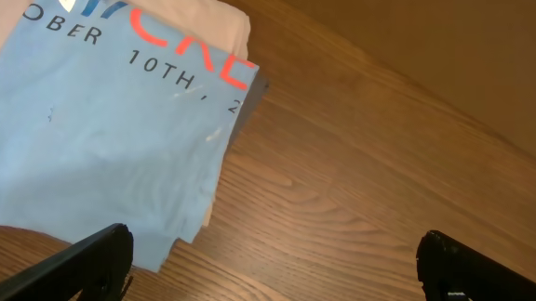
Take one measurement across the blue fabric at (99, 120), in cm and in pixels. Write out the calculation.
Physical size ≈ 19.9 cm
Opposite edges: (61, 239), (130, 25)
Apparent size = √((130 − 61)² + (239 − 25)²) = 225 px
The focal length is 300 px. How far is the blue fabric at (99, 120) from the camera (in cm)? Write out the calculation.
Distance = focal length × physical size ÷ apparent size = 300 × 19.9 ÷ 225 = 26.5 cm
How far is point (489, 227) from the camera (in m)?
0.450
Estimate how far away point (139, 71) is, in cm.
27.6
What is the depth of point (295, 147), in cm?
39.9
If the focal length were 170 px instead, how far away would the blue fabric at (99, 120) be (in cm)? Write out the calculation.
Distance = focal length × physical size ÷ apparent size = 170 × 19.9 ÷ 225 = 15.0 cm
